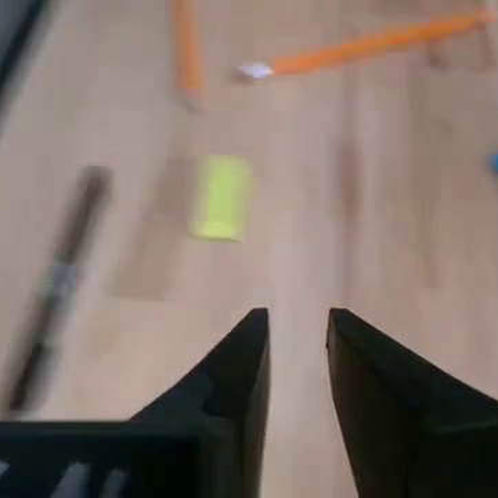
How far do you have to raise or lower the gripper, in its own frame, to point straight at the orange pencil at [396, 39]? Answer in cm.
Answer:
up: 8.3
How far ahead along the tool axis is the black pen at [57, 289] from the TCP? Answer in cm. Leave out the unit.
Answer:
10.9
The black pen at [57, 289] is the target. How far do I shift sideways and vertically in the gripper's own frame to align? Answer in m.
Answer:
left: 0.115, then down: 0.043
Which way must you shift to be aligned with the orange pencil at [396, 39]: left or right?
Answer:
right
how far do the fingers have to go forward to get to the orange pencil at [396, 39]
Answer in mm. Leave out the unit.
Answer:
230
